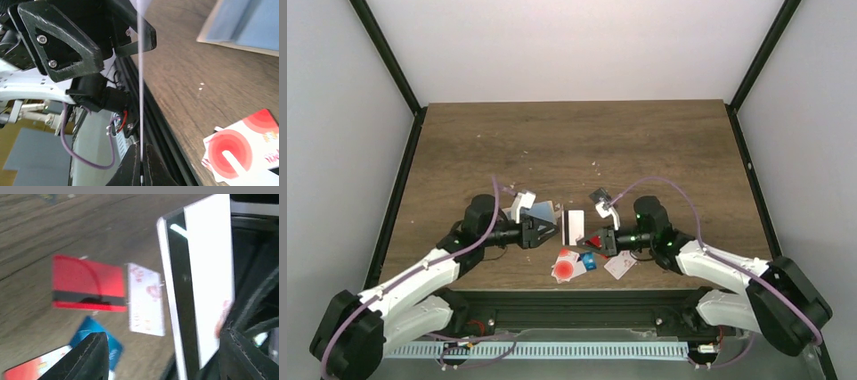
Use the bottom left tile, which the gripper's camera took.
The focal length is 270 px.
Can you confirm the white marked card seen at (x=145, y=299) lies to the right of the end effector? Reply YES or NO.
NO
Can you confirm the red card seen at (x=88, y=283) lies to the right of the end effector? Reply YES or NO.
NO
